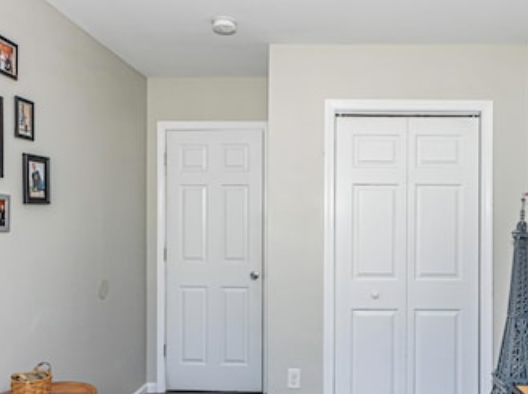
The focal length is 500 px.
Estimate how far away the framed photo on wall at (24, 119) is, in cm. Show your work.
Edge pixels: (24, 97), (24, 139)
True size ~ 19.6 cm
Size in the image = 139 - 97 = 42 px
Distance = focal length * true size / size in the image = 500 * 19.6 / 42 = 233.3 cm
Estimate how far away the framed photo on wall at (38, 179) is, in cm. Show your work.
Edge pixels: (36, 154), (37, 204)
True size ~ 24.1 cm
Size in the image = sqrt((37 - 36)**2 + (204 - 154)**2) = 50 px
Distance = focal length * true size / size in the image = 500 * 24.1 / 50 = 241.0 cm
